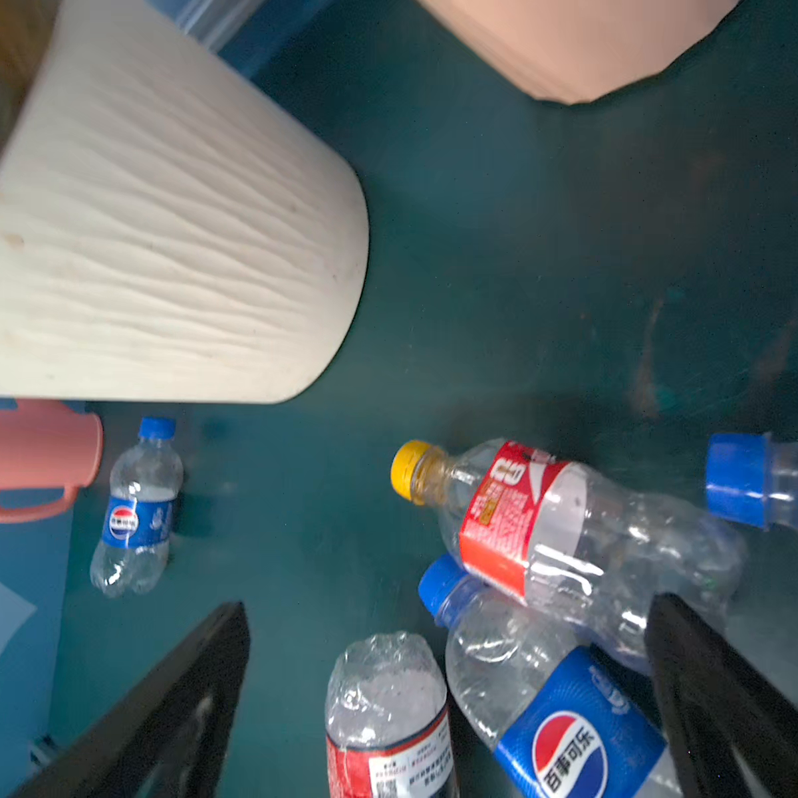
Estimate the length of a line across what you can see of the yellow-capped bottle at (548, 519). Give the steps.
Actual size ≈ 14.9 cm
Endpoints: (414, 442), (722, 620)
Size in pixels = √((722 - 414)² + (620 - 442)²) = 356 px
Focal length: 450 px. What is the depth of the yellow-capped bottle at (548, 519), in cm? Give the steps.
Depth = focal length × actual size / size in pixels = 450 × 14.9 / 356 = 18.8 cm
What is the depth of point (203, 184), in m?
0.236
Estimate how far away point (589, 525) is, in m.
0.172
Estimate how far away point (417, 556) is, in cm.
28.0
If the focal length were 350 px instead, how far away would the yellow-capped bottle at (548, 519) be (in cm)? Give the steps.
Depth = focal length × actual size / size in pixels = 350 × 14.9 / 356 = 14.6 cm
